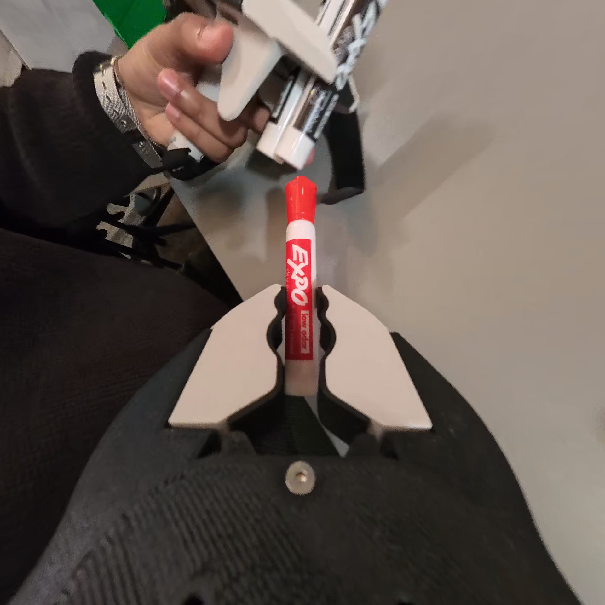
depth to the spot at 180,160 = 0.196 metres
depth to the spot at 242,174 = 0.247 metres
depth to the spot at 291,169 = 0.220 metres
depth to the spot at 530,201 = 0.137 metres
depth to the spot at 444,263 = 0.151 metres
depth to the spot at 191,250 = 1.335 metres
